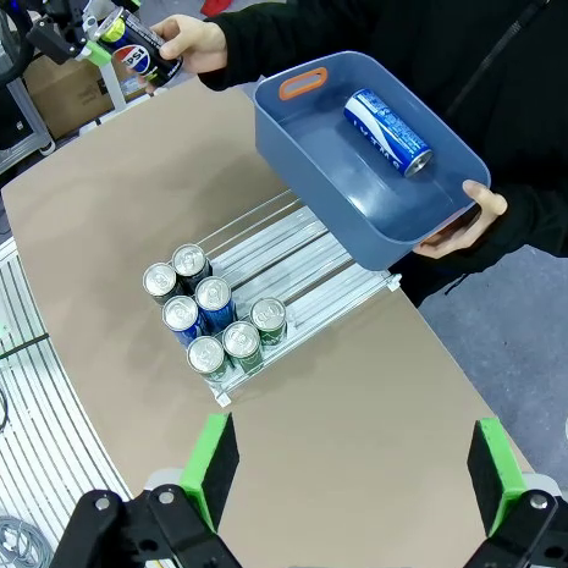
Input: If a text caption were centered exactly between the blue-and-white can @ 365,110 and the green can @ 268,312, on which side of the caption would the green can @ 268,312 be: right or left?
Output: Left.
Input: Would a gripper moving from the blue-and-white can @ 365,110 to the green can @ 268,312 need to go leftward in the frame?
Output: Yes.
